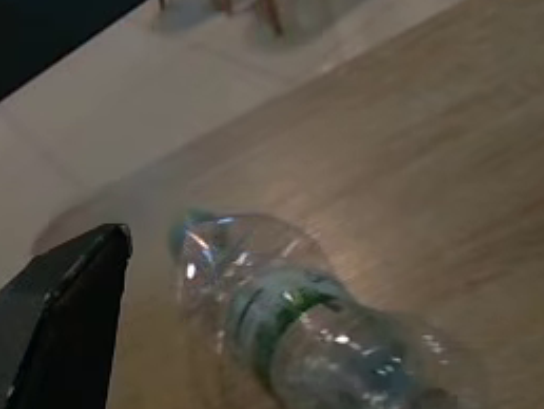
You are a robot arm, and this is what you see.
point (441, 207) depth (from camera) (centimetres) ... 45
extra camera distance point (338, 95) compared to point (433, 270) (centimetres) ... 17
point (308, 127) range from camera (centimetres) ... 57
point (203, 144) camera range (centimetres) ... 61
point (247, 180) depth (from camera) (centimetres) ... 55
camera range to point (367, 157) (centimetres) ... 51
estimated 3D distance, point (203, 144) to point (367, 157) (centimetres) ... 15
